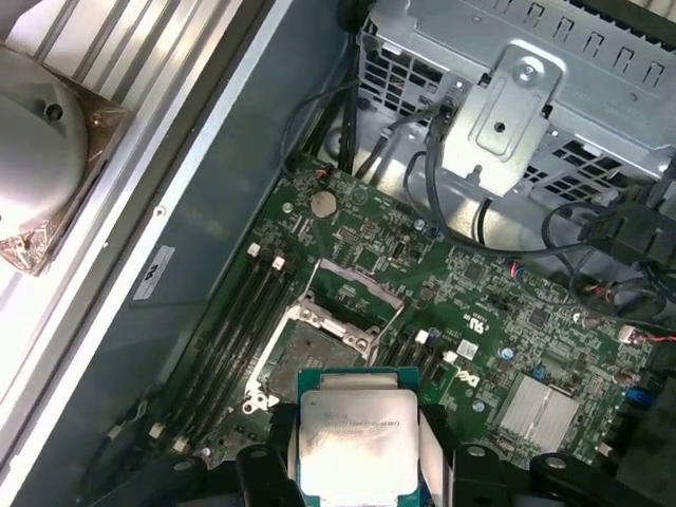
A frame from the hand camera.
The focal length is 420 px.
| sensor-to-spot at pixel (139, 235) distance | 17.0 centimeters |
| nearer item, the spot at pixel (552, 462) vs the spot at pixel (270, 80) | the spot at pixel (552, 462) |
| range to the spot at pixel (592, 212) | 31.9 centimeters |
